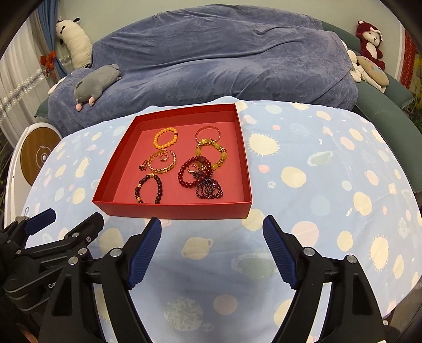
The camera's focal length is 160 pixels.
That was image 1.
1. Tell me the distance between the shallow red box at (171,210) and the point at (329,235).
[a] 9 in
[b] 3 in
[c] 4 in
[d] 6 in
a
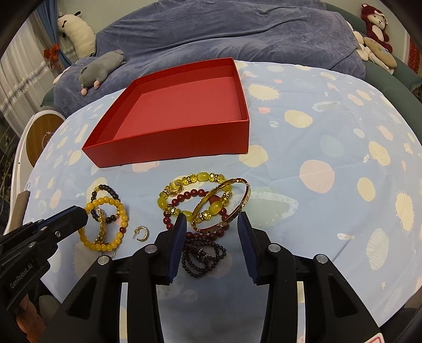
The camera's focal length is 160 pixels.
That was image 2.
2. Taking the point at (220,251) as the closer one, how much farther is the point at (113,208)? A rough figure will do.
2 in
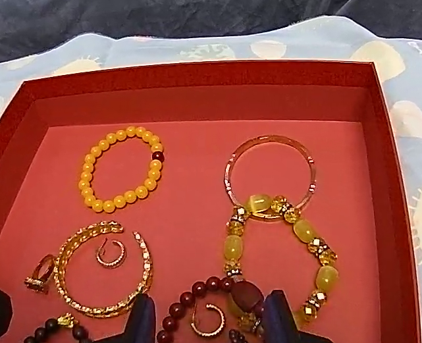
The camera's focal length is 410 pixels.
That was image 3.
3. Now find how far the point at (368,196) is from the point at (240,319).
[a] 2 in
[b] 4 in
b
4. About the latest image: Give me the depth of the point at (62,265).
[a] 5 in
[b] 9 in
b
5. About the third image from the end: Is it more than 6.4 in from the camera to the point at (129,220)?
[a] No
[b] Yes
b
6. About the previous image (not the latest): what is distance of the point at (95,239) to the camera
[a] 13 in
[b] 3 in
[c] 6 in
c
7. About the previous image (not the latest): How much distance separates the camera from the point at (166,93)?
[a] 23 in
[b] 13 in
b
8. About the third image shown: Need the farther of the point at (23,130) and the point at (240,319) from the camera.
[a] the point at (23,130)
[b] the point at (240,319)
a
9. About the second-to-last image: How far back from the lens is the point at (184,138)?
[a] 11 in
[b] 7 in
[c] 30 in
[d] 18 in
b
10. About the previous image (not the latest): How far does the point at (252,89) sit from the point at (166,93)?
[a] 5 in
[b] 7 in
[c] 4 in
b
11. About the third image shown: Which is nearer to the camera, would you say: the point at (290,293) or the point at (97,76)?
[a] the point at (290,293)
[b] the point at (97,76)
a
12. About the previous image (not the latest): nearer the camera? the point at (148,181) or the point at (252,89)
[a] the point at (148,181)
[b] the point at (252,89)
a
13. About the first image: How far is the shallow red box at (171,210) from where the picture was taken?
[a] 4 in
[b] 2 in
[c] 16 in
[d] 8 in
d
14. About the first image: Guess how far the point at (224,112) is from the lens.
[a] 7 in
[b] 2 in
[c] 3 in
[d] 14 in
d
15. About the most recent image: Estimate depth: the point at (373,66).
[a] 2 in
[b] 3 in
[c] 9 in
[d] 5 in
c
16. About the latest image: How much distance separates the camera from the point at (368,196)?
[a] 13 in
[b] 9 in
b
